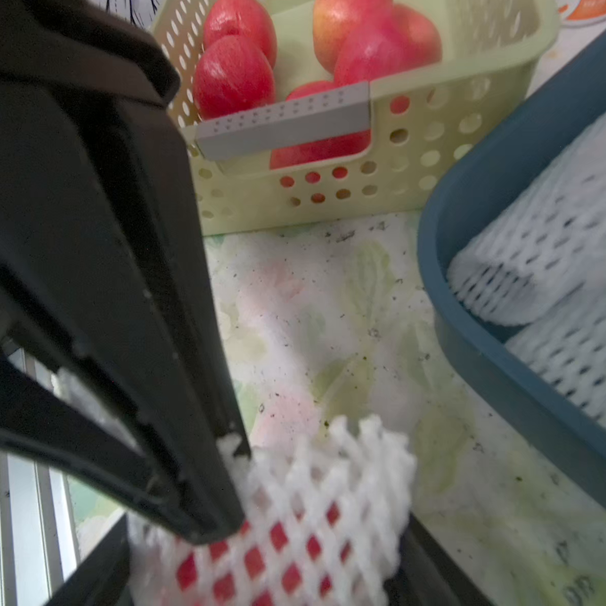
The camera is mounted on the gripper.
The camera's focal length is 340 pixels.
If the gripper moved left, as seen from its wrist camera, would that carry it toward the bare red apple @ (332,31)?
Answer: No
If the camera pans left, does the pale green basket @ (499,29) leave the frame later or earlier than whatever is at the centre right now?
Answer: Earlier
